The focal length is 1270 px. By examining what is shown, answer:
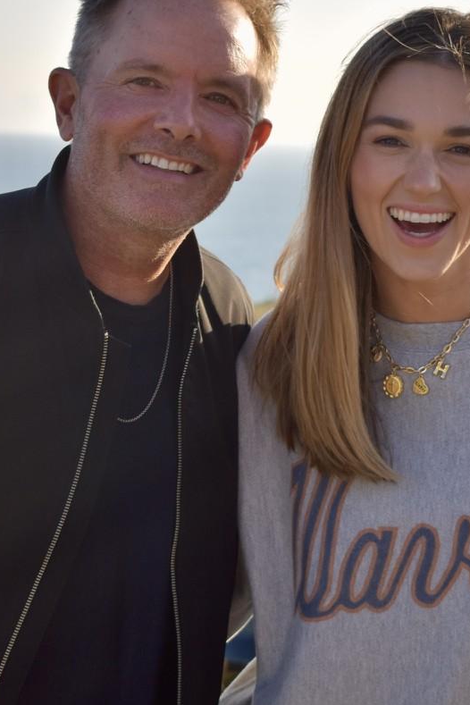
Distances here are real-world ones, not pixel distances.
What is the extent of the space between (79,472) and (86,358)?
0.22m

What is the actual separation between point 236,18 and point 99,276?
643 mm

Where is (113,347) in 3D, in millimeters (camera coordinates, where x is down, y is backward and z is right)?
(-11, -2536, -239)

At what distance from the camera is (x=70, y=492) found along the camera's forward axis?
7.97ft

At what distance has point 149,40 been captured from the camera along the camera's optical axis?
8.76 feet

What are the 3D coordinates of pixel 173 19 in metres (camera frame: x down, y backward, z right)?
(-0.70, -2.68, -0.13)

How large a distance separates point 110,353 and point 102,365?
3 centimetres

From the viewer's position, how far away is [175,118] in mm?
2623

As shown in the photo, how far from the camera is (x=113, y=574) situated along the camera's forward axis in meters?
2.46

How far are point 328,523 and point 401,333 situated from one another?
418mm

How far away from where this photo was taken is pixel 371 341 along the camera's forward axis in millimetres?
2635

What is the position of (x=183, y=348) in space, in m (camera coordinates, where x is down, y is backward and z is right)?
(-0.01, -2.66, -0.11)

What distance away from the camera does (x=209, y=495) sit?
2.59 meters

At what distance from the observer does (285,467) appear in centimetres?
258

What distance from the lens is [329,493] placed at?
2.50m

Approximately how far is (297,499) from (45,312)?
62cm

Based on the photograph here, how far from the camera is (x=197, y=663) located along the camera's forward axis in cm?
256

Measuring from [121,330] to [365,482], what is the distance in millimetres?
587
